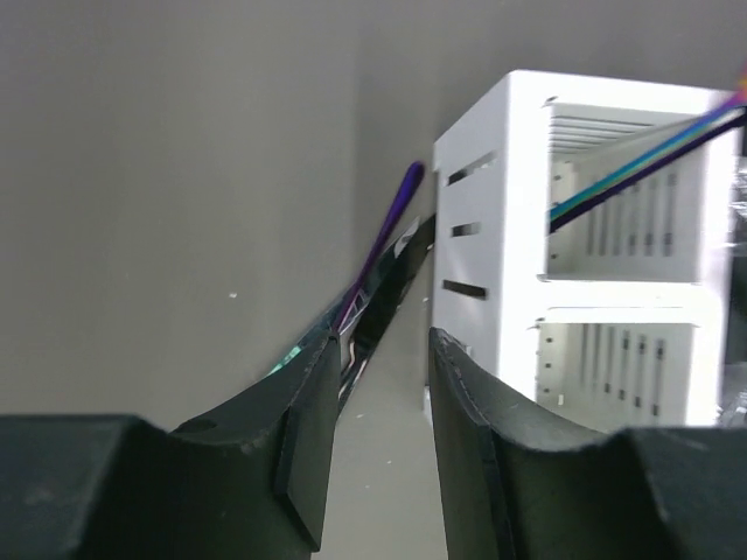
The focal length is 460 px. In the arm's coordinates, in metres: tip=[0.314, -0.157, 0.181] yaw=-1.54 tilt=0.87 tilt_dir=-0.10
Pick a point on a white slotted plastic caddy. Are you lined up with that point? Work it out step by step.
White slotted plastic caddy: at (598, 315)
Where the gripper would land if lowered straight down: (349, 306)
Error right in the image ≈ 0.098 m
Error up in the image ≈ 0.003 m
Image right, in the arm's axes = (cos(yaw), sin(yaw)) = (cos(-1.54), sin(-1.54)) = (0.031, -1.000)
Image up, in the arm's axes = (-sin(yaw), cos(yaw)) = (1.000, 0.031)
Move = error right × image right + error up × image up = 0.098 × (0.031, -1.000) + 0.003 × (1.000, 0.031) = (0.006, -0.098) m
New position = tip + move = (0.314, -0.157) + (0.006, -0.098) = (0.320, -0.255) m
Distance to move = √(0.006² + (-0.098)²) = 0.098 m
Lined up (within 0.02 m)? 0.098 ≥ 0.02, so no
